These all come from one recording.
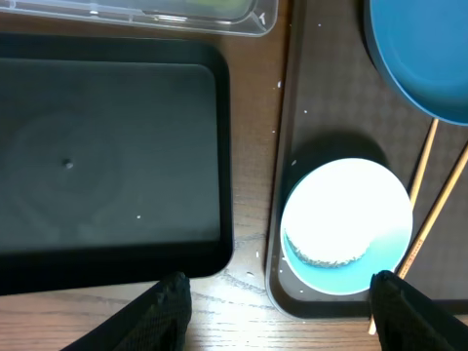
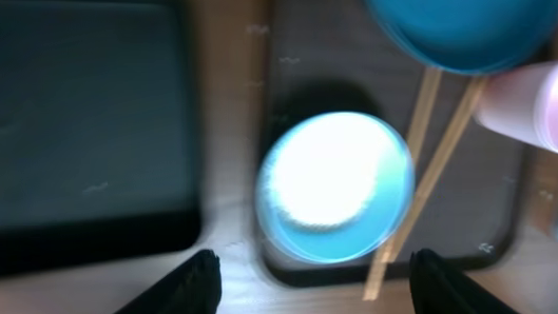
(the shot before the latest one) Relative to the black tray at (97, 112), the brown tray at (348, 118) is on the right in the image.
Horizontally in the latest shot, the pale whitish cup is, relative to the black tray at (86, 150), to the right.
